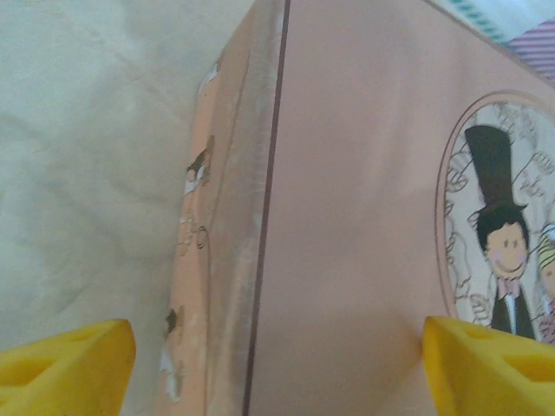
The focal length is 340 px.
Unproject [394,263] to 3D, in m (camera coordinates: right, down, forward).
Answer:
(0.032, 0.014, 0.089)

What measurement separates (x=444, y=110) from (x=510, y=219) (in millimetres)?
46

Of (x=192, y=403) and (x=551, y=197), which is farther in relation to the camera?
(x=551, y=197)

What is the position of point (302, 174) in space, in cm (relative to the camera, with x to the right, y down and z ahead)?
(0.7, -0.8, 8.0)

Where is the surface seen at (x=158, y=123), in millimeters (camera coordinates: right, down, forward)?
(-51, -38, 151)

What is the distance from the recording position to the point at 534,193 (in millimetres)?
128

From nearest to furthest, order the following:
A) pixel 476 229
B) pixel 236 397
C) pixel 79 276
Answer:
pixel 236 397, pixel 476 229, pixel 79 276

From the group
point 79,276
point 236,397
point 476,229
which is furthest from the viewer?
point 79,276

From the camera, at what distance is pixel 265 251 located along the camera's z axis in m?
0.073

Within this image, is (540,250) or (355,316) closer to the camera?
(355,316)

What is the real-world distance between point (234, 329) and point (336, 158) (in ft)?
0.154

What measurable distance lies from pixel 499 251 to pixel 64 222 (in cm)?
15.6

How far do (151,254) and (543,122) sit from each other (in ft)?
0.560

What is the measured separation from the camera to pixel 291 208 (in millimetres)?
78

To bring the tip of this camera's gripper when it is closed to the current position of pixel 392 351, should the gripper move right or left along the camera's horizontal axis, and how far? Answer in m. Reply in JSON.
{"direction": "right", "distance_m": 0.030}

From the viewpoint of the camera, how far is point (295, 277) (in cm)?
7.6

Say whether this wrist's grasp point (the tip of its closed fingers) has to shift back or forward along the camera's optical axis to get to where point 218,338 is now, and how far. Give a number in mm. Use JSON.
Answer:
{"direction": "back", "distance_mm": 18}

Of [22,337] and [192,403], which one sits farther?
[22,337]

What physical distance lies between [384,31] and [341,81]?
26 millimetres

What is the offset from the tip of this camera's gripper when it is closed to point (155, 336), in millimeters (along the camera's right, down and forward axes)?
(-49, 17, 46)

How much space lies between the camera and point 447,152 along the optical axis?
10.5 cm

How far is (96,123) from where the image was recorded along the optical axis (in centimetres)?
13.9

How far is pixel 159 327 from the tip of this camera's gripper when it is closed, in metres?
0.069

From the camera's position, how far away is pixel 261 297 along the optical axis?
0.071 m

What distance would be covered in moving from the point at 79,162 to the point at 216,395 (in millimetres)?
107

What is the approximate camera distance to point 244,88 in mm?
92

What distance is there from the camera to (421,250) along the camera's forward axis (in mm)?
95
